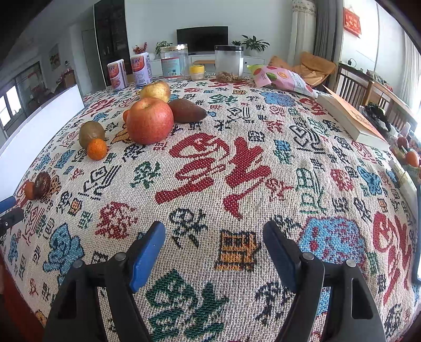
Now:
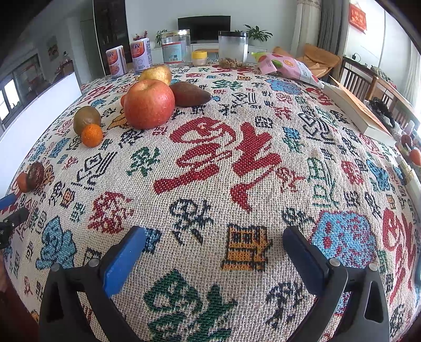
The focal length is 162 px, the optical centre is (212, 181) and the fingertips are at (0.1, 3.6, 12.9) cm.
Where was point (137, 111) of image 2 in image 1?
[139, 128]
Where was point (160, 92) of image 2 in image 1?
[160, 111]
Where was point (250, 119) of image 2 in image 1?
[243, 134]
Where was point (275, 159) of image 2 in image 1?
[265, 171]
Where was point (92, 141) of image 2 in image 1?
[97, 155]
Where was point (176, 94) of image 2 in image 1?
[174, 111]
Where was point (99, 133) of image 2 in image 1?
[104, 147]
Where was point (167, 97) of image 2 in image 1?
[166, 115]
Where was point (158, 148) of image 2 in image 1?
[158, 162]
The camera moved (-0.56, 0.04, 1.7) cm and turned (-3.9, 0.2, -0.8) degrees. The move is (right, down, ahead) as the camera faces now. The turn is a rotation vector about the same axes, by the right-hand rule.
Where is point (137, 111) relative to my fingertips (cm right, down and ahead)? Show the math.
Same point in image 1: (139, 128)
Lens distortion: too large to triangulate
Estimated depth ≈ 16.0 cm
Right of the camera ≈ -8.7 cm
Down from the camera ≈ -8.0 cm
Offset = (right, down, depth) − fingertips = (-8.7, -8.0, 16.0) − (0.1, 3.6, 12.9) = (-8.8, -11.6, 3.1) cm
Would closing now pinch that exact spot? no
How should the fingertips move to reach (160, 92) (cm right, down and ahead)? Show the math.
Same point in image 1: (160, 111)
Lens distortion: too large to triangulate
Estimated depth ≈ 16.0 cm
Right of the camera ≈ -6.0 cm
Down from the camera ≈ -10.2 cm
Offset = (right, down, depth) − fingertips = (-6.0, -10.2, 16.0) − (0.1, 3.6, 12.9) = (-6.1, -13.8, 3.1) cm
Would closing now pinch that exact spot? no
